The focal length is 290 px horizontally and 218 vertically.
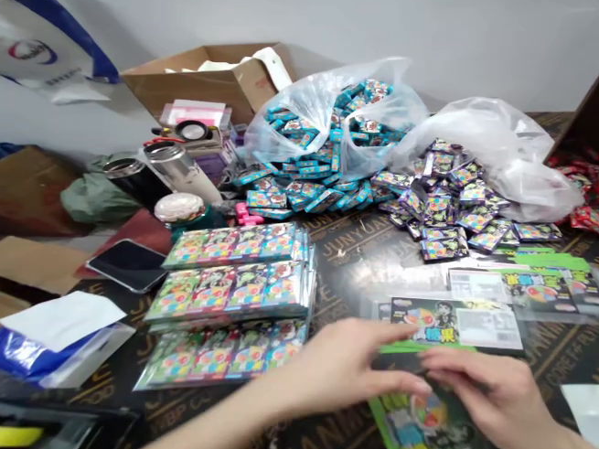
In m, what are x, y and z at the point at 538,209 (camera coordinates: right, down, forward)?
(0.478, -0.029, 0.490)

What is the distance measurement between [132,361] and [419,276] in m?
0.45

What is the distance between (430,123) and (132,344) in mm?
695

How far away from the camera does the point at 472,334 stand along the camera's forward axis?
41.7 cm

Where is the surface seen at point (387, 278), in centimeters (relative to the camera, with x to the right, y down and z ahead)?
(15.5, 12.6, 51.2)

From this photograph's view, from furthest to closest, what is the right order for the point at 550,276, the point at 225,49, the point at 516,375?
the point at 225,49, the point at 550,276, the point at 516,375

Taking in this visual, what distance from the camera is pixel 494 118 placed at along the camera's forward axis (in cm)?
47.6

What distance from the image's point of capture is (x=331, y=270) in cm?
56.4

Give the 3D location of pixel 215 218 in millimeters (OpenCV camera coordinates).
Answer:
(-162, -22, 661)

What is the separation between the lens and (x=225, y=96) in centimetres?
68.0

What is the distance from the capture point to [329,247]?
23.33 inches

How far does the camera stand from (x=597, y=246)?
45.4cm

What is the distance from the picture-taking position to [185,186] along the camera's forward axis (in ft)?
2.09

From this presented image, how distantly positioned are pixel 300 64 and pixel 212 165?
0.58 metres

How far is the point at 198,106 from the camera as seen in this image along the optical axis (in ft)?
2.31

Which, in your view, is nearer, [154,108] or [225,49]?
[154,108]

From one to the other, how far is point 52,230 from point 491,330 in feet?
7.28

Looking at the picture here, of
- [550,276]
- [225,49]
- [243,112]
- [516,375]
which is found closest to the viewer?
[516,375]

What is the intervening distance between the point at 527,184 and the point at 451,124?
214mm

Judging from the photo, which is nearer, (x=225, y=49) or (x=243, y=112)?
(x=243, y=112)

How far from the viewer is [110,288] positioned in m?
0.66

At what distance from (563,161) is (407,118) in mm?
420

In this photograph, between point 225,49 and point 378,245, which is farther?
point 225,49
